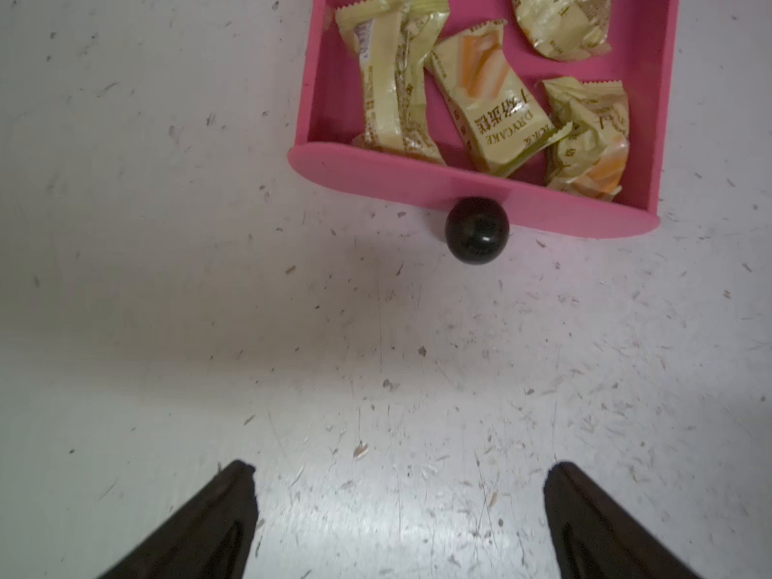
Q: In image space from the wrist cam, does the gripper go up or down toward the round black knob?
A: Up.
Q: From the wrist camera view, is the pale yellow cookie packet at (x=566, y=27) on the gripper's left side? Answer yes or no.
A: No.
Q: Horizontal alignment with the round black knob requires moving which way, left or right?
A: Right.
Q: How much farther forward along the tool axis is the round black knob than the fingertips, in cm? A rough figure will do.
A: 9 centimetres.
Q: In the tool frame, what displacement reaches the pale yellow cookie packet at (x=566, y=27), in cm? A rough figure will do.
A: 8 centimetres right, 13 centimetres up, 14 centimetres forward.
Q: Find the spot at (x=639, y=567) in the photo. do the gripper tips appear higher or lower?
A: Higher.
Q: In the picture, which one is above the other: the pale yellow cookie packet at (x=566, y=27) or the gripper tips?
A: The pale yellow cookie packet at (x=566, y=27).
